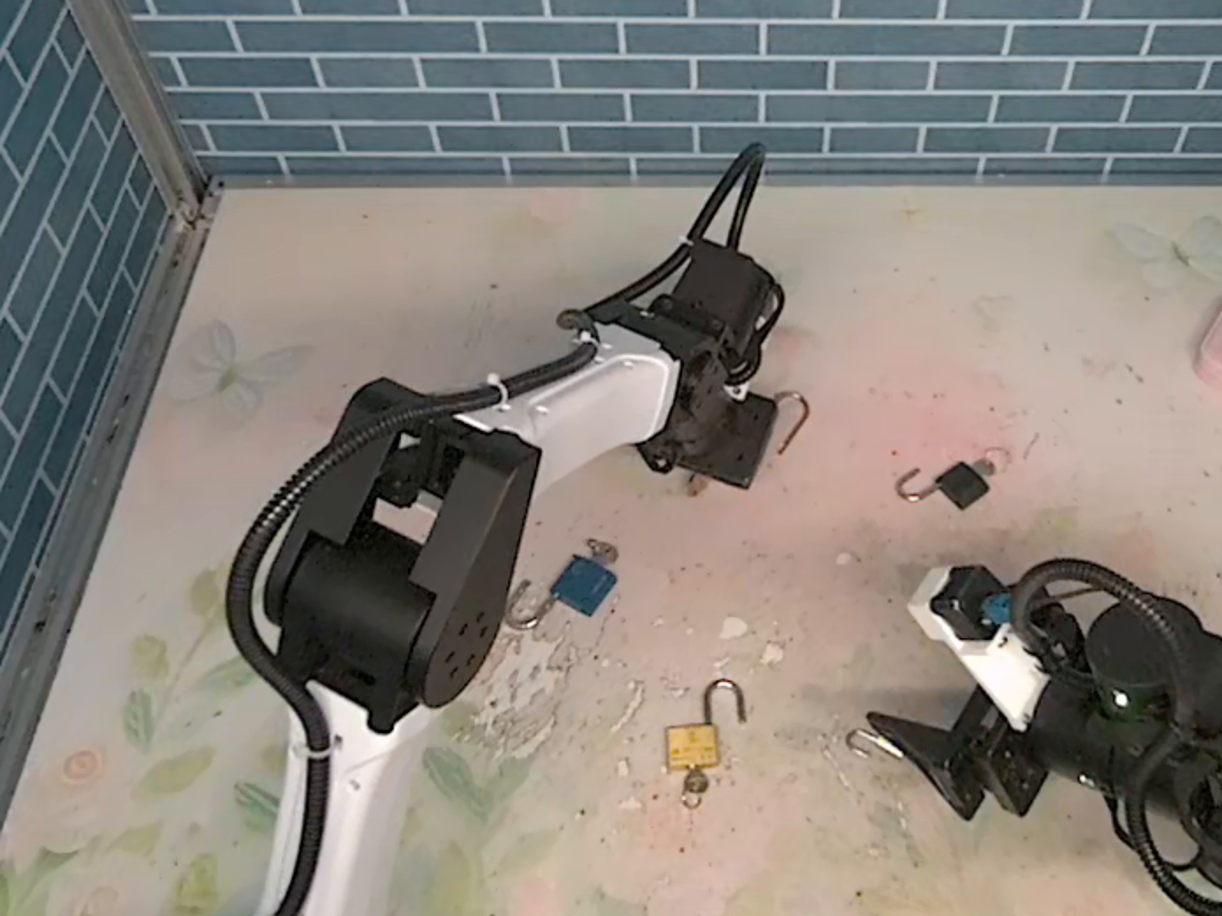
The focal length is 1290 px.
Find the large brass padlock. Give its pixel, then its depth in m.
(688, 746), 0.886 m
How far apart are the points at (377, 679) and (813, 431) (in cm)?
53.5
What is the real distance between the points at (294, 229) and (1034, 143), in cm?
70.5
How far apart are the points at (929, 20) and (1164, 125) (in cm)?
26.9
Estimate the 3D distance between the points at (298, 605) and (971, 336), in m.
0.677
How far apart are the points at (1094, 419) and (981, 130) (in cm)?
30.9
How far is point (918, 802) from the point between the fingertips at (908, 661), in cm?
13.1
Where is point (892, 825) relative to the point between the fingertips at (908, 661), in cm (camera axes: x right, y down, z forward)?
-0.4, 12.3, 5.3
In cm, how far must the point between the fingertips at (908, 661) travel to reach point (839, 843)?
14.8
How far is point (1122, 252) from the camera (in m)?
1.200
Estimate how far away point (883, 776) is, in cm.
87.8
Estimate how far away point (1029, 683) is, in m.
0.711
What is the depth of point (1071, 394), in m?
1.088
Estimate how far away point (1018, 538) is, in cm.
99.9
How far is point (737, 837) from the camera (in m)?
0.855
